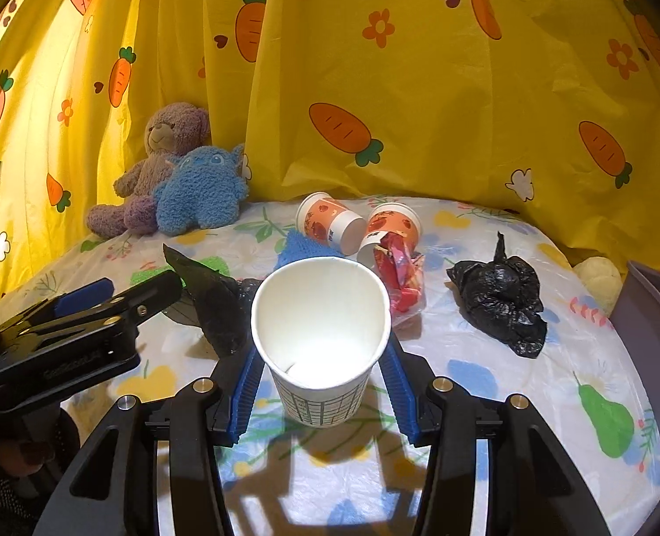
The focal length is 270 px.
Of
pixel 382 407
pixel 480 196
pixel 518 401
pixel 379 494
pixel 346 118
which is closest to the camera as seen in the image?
pixel 518 401

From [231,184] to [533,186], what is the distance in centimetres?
55.2

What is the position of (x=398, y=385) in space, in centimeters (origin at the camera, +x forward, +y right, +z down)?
(8.6, 2.4, 4.1)

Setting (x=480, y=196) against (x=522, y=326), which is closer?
(x=522, y=326)

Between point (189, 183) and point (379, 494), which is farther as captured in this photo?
point (189, 183)

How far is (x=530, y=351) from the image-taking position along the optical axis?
7.16 inches

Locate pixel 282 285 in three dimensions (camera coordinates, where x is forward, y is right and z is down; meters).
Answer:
(0.130, -0.023, 0.008)

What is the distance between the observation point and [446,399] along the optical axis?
0.07 m

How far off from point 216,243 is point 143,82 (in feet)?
1.86

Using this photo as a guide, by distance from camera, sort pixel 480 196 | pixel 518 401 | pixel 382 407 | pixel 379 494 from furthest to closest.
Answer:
pixel 480 196 → pixel 382 407 → pixel 379 494 → pixel 518 401

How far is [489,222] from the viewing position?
38.5cm

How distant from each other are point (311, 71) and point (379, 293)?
0.49 meters

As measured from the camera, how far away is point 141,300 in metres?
0.10

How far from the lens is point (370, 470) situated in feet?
0.42

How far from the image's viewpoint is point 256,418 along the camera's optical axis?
159mm

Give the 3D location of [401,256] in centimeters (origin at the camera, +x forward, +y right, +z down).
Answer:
(20.2, 5.4, -0.9)

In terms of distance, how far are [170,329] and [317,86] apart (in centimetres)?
48.1

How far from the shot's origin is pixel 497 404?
68 mm

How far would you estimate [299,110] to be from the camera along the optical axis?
452mm

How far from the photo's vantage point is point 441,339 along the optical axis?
0.716 feet

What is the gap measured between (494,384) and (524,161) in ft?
1.19

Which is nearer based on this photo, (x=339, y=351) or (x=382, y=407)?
(x=339, y=351)

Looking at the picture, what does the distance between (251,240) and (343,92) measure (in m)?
0.33
